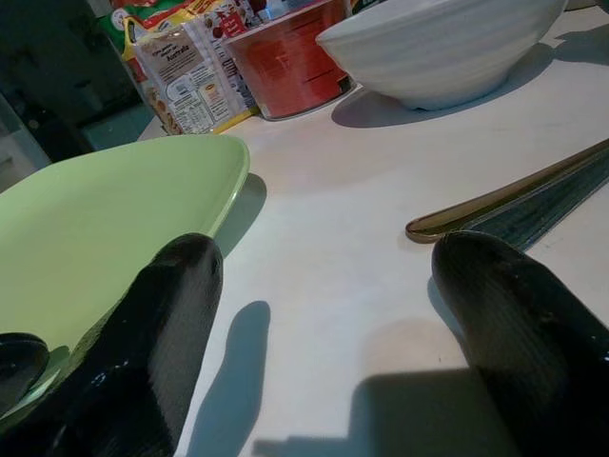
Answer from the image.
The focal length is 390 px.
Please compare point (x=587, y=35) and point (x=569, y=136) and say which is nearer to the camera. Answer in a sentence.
Between point (x=569, y=136) and point (x=587, y=35), the nearer to the camera turns out to be point (x=569, y=136).
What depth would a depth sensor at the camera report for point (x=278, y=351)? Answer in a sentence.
Point (x=278, y=351) has a depth from the camera of 12.1 centimeters.
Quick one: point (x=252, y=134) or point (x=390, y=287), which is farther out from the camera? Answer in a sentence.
Of point (x=390, y=287) and point (x=252, y=134), the more remote from the camera is point (x=252, y=134).
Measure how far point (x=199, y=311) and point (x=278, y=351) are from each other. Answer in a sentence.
The distance separating point (x=199, y=311) and point (x=278, y=351) is roughly 4.2 centimeters.
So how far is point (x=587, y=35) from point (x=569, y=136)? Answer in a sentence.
A string stretched from point (x=587, y=35) to point (x=569, y=136) would measure 15.2 centimeters.
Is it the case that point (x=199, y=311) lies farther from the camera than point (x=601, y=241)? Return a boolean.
false
